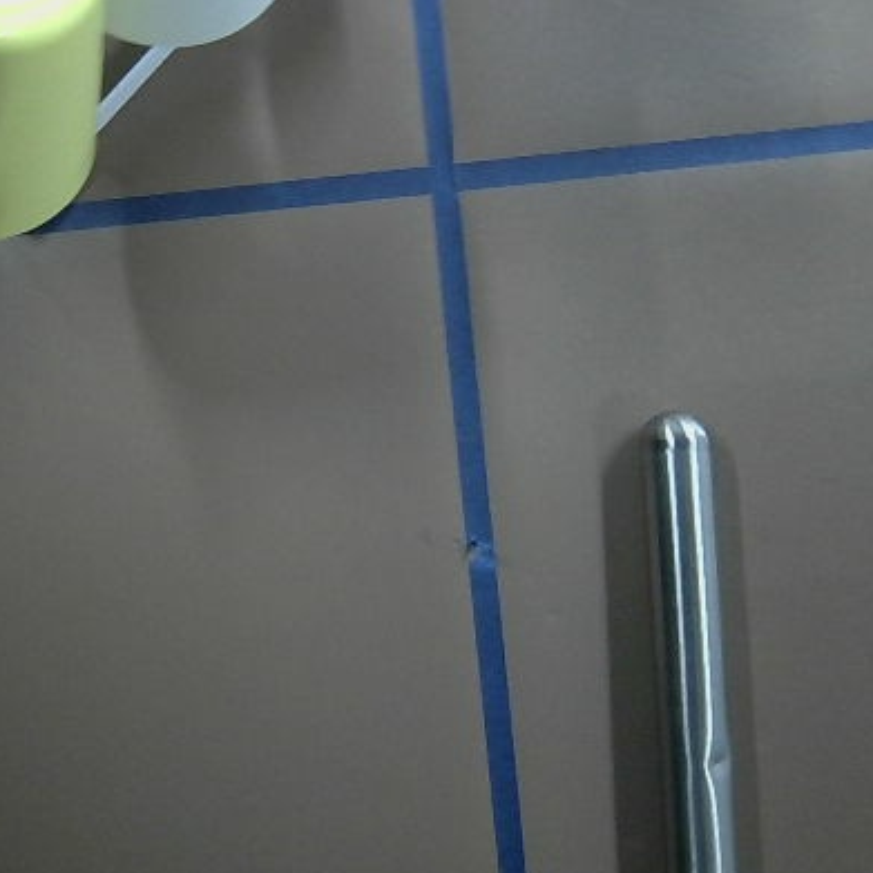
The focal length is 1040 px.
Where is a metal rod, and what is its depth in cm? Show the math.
Pixel: (682, 452)
Edges: (663, 653), (721, 649)
Span in pixels = sqrt((721 - 663)^2 + (653 - 649)^2) = 58 px
Physical span ≈ 2.0 cm
Depth = focal length * physical span / span in pixels = 1040 * 2.0 / 58 = 35.9 cm
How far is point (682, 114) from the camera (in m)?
0.36
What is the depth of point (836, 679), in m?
0.37
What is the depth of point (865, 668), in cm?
36.9
